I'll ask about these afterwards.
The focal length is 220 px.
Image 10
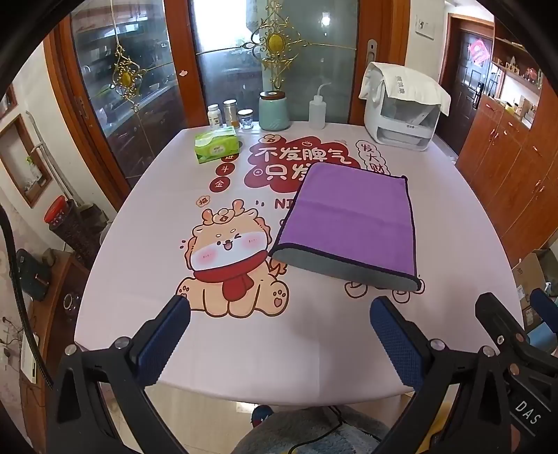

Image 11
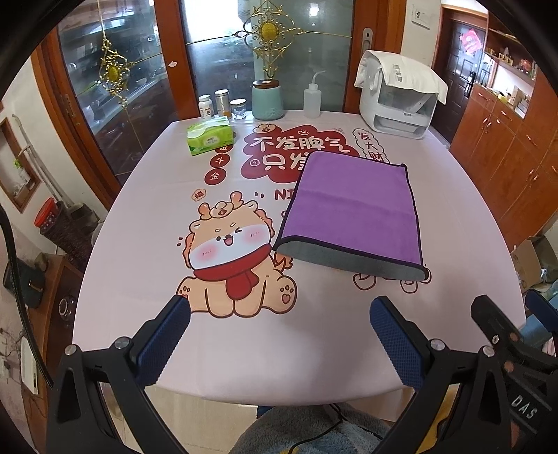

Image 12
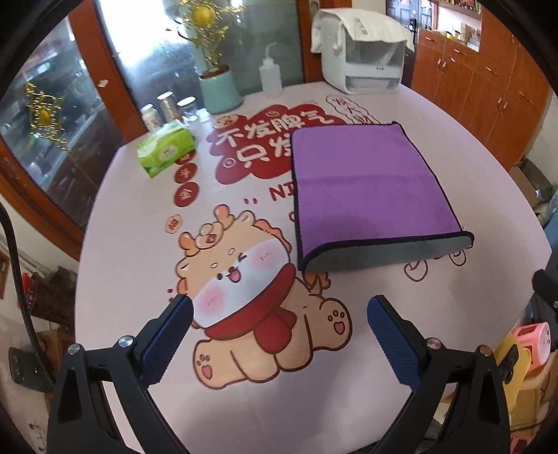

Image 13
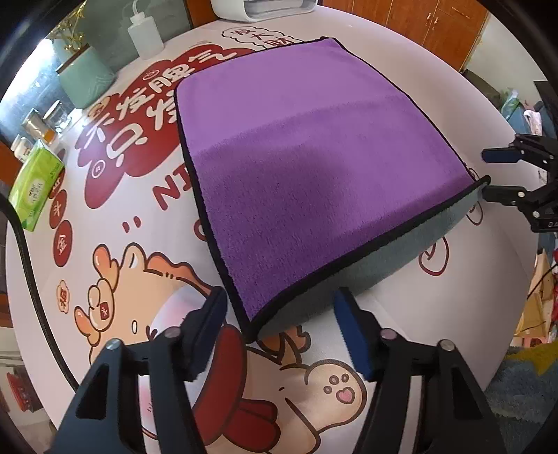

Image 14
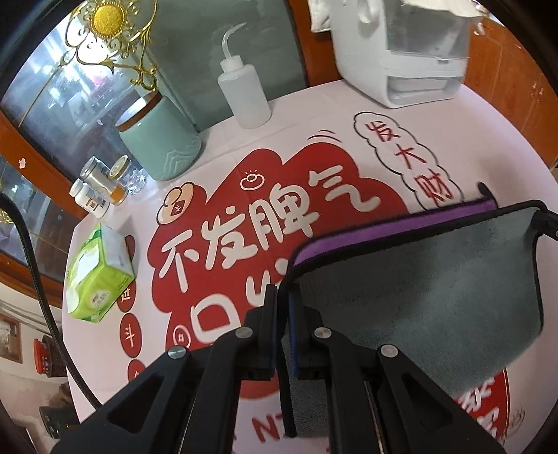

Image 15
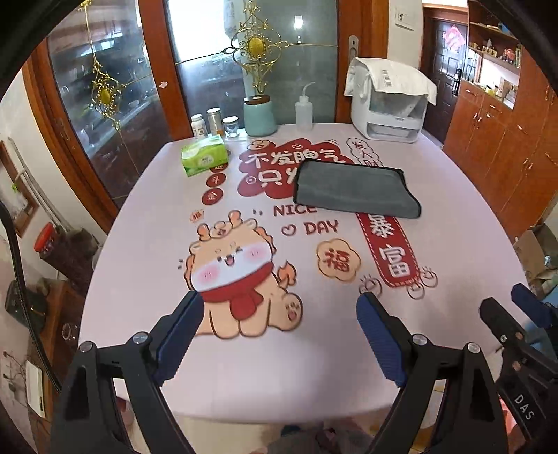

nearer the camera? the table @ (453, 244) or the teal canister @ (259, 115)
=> the table
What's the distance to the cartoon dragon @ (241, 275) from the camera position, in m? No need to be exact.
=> 0.37 m
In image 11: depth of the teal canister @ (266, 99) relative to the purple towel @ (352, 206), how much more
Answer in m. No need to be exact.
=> 0.17 m
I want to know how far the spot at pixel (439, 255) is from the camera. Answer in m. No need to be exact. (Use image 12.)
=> 0.26 m
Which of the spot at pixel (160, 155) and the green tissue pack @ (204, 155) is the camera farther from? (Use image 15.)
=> the spot at pixel (160, 155)
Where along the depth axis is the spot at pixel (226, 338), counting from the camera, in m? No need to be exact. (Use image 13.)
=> 0.14 m
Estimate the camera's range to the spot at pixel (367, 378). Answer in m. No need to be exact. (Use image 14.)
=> 0.06 m
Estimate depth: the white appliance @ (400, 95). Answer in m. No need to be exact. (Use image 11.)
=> 0.52 m
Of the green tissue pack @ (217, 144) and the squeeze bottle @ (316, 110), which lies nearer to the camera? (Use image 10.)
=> the green tissue pack
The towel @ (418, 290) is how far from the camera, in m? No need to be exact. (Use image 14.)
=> 0.15 m
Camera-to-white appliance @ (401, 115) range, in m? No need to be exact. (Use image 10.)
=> 0.56 m
